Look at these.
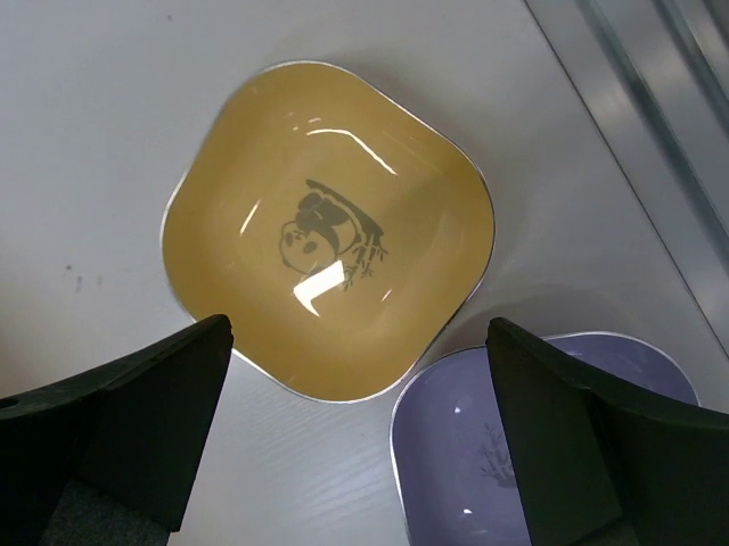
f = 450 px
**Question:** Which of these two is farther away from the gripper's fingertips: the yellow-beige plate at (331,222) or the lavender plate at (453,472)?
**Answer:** The lavender plate

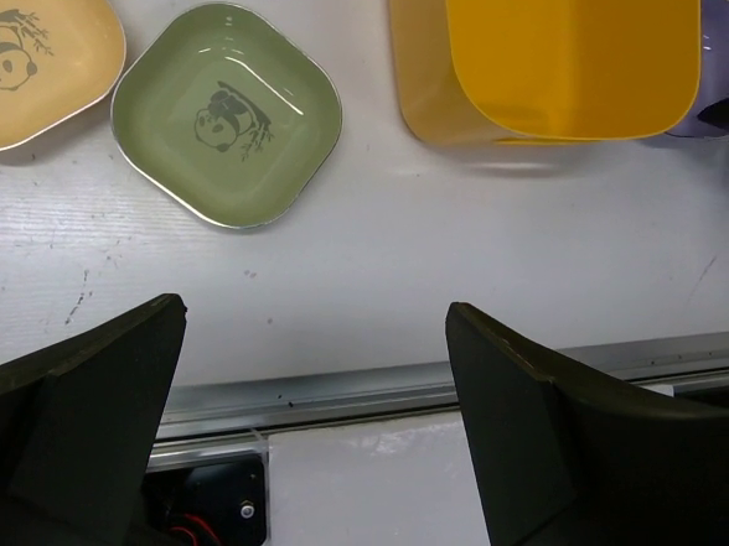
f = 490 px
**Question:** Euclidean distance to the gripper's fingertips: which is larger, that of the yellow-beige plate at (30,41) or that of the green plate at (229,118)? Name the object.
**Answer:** The yellow-beige plate

